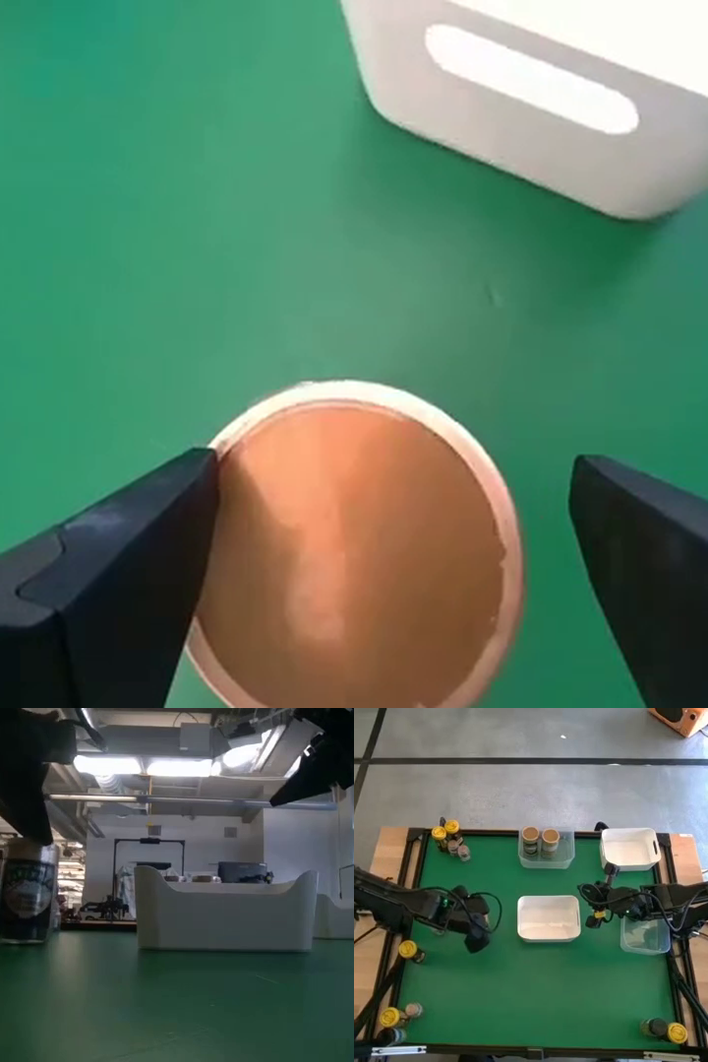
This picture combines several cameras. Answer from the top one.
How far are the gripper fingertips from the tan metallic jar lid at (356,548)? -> 1.1 centimetres.
